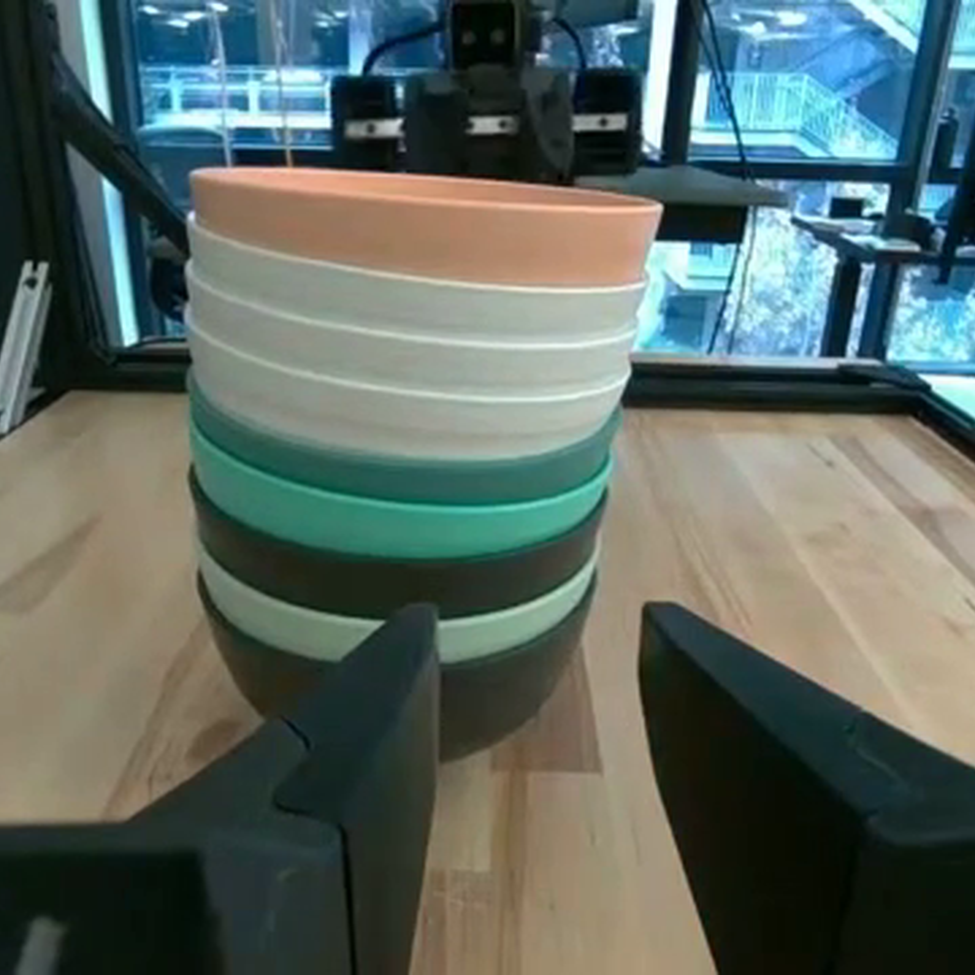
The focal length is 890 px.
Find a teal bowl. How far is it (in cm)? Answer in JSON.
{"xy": [345, 524], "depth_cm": 25.4}
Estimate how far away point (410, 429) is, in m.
0.24
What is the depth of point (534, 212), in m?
0.22
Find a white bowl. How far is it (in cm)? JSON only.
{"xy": [331, 293], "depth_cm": 22.8}
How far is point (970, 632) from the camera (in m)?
0.45
